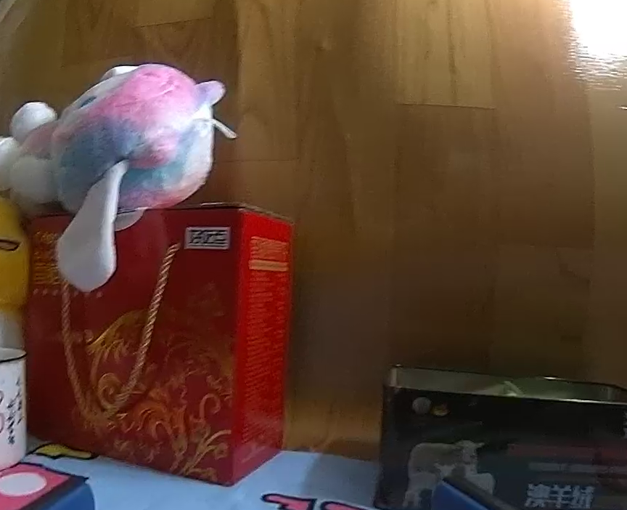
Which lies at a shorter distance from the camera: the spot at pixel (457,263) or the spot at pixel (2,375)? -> The closer one is the spot at pixel (2,375).
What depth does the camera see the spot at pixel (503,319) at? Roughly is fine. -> Its depth is about 45 cm.
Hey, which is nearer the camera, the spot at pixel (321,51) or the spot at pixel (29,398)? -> It's the spot at pixel (29,398).
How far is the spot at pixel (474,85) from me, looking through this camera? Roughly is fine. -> Estimated at 46 cm.
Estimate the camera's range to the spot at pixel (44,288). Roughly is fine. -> Maybe 42 cm.
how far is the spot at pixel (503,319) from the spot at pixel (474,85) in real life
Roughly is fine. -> It comes to 21 cm.
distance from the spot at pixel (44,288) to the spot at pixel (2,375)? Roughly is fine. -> About 10 cm.
